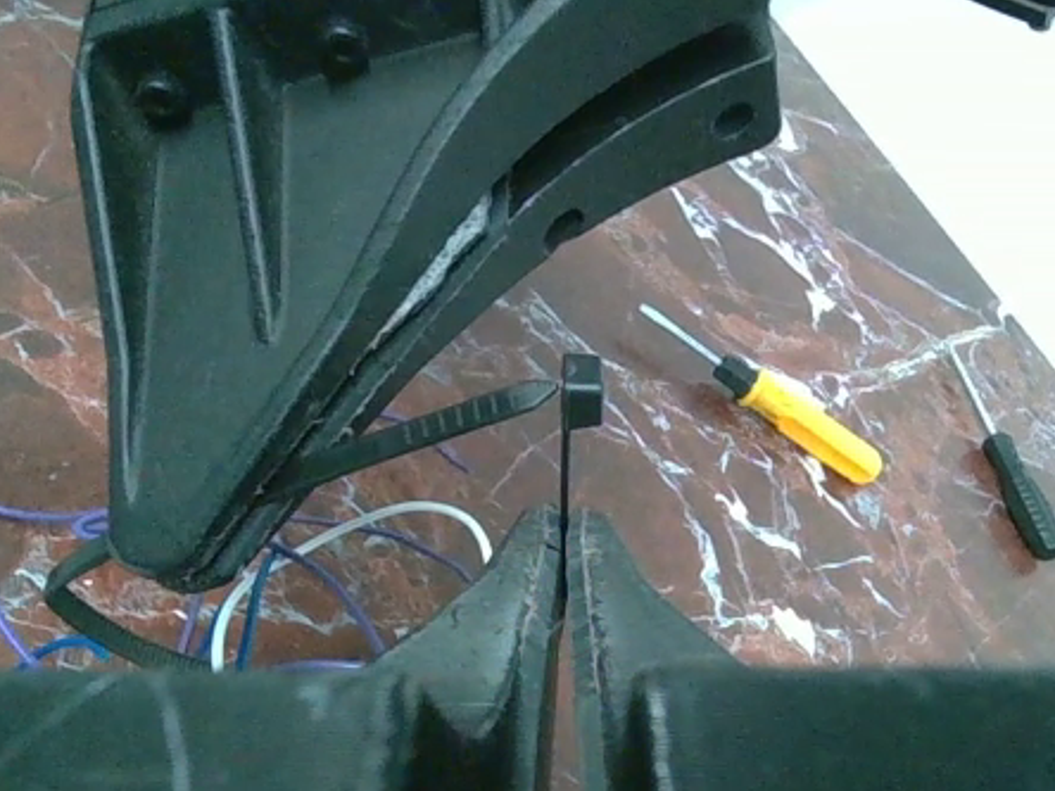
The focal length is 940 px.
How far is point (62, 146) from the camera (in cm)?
31.5
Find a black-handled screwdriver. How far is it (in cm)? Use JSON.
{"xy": [1032, 514], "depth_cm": 46.4}
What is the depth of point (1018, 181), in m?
0.673
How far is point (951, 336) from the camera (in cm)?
57.5
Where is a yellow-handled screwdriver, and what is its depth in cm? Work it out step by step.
Pixel: (763, 393)
Edges: (646, 304), (878, 474)
Size in the image = √((878 - 646)² + (474 - 304)²) = 288 px
Actual size ≈ 12.8 cm
Distance from the camera = focal length × actual size / size in the image = 940 × 12.8 / 288 = 41.8 cm
